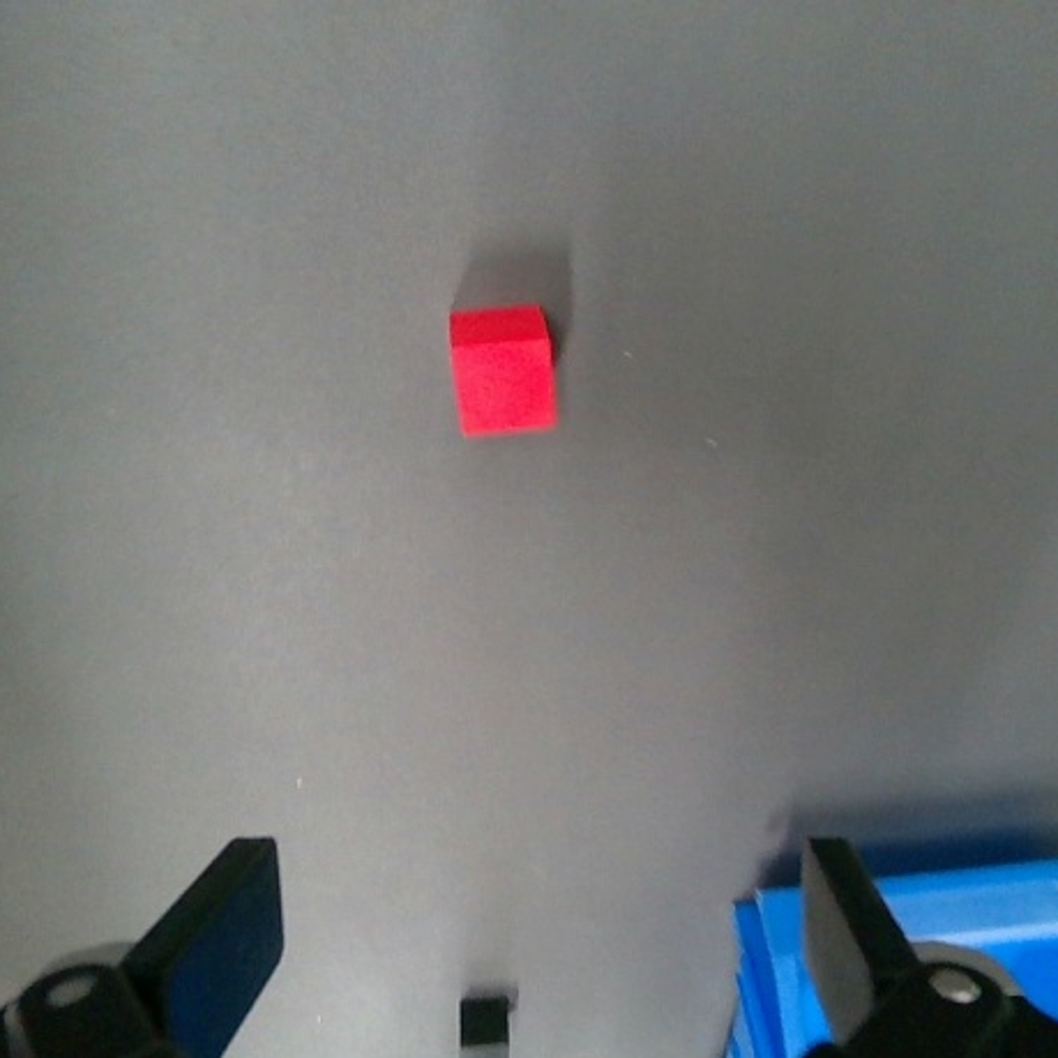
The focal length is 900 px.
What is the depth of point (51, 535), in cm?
38.0
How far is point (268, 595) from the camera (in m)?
0.413
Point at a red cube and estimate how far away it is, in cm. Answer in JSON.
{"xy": [501, 344], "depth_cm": 31.3}
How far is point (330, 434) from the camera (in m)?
0.369
